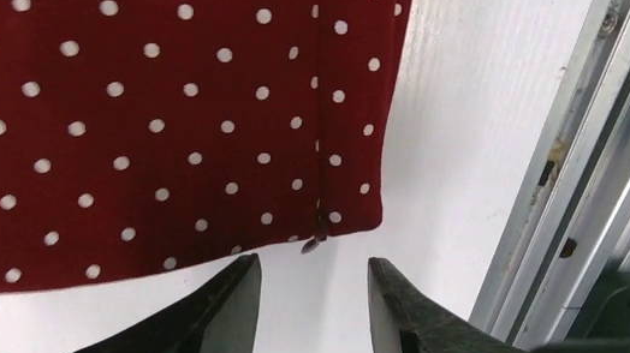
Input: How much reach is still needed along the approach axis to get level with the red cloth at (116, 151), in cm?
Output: 1.2 cm
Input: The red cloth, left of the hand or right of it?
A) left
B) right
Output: A
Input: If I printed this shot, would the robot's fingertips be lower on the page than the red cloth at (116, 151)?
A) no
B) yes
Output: B
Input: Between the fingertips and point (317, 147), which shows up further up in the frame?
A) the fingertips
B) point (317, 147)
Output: B
